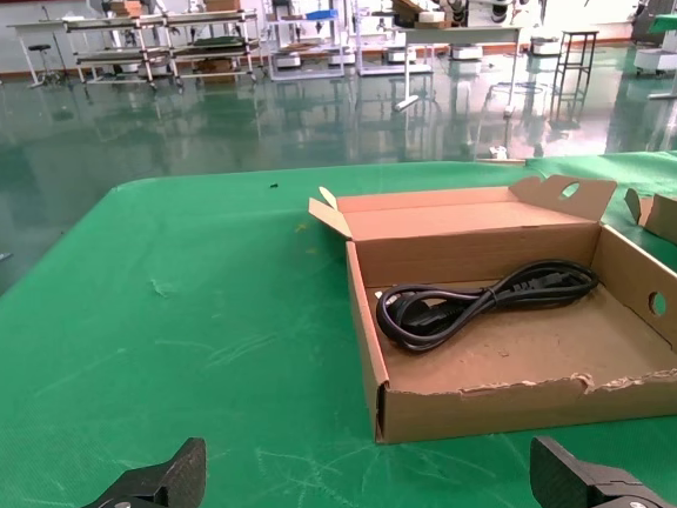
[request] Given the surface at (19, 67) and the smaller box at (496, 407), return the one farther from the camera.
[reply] surface at (19, 67)
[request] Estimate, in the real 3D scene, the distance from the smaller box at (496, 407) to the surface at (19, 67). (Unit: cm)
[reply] 634.7
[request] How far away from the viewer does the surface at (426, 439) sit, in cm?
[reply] 29.8
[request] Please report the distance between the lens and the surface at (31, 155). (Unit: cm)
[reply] 330.6
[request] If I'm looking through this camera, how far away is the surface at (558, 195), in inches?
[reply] 21.0
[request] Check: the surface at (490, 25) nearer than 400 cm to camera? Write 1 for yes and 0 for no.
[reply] 1
